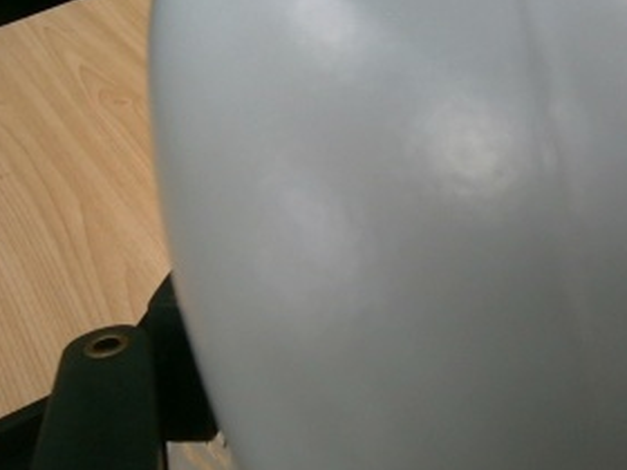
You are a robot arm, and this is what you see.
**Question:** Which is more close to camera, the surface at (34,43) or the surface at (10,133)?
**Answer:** surface at (10,133)

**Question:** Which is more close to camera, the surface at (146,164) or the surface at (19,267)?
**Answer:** surface at (19,267)

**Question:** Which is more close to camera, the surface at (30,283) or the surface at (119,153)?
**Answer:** surface at (30,283)

